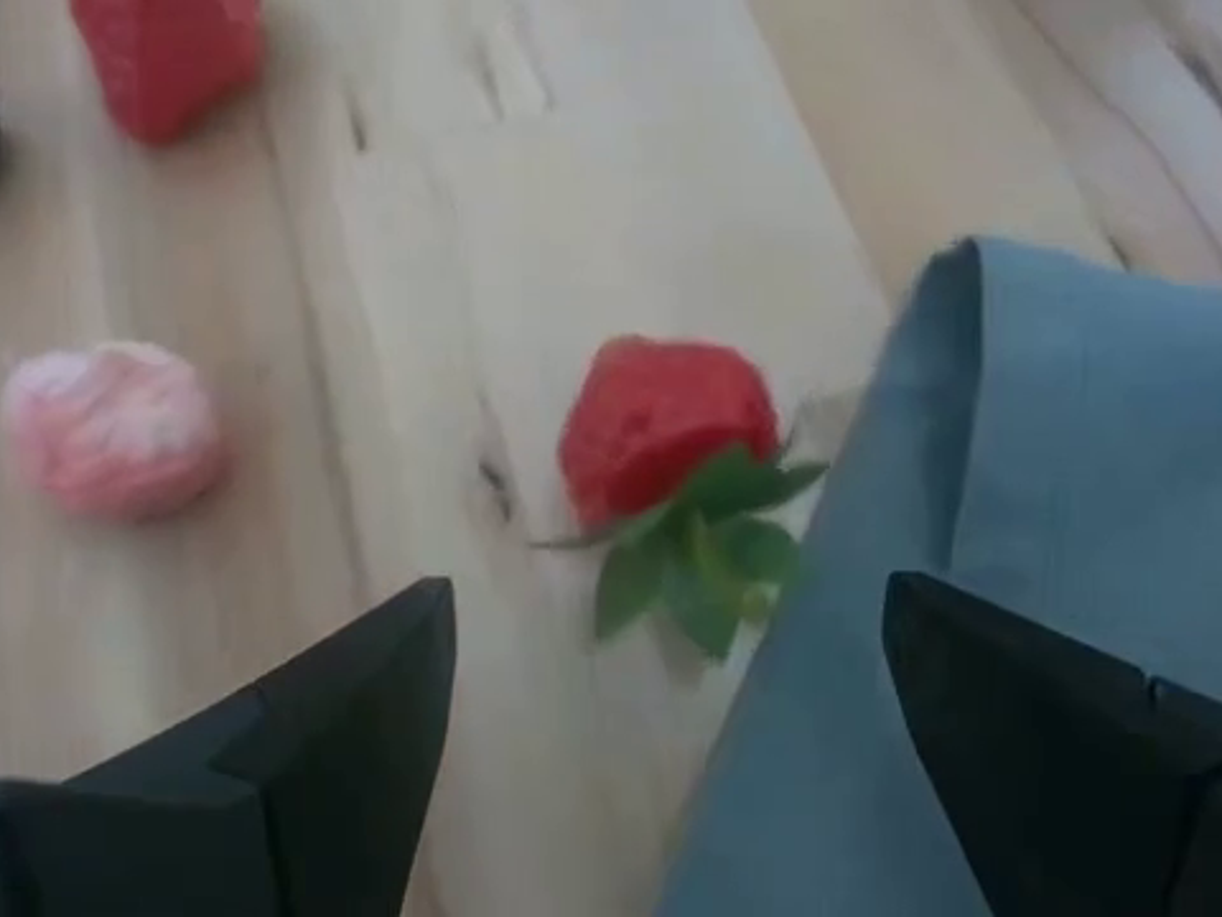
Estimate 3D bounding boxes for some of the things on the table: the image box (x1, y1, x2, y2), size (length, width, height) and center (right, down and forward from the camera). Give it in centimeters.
- red strawberry: [558, 336, 779, 530], [2.8, 2.3, 2.9], [0.6, -0.3, 12.4] cm
- pink ball: [3, 341, 229, 520], [2.7, 2.4, 2.4], [-7.2, -0.2, 12.4] cm

